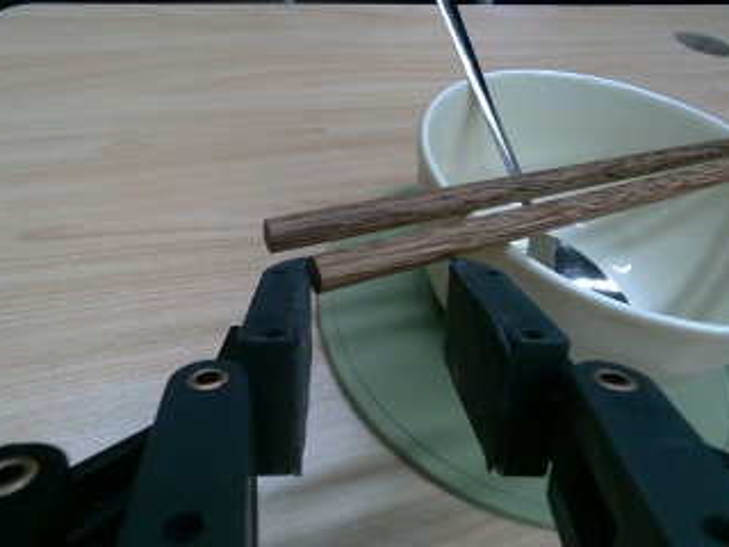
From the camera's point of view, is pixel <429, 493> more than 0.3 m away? no
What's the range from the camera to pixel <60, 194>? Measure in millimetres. 202 mm
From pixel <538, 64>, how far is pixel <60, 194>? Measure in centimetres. 32.6 cm
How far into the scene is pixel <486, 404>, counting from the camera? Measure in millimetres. 83 mm
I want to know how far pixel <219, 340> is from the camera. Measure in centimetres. 16.8 cm
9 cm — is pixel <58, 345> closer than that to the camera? no
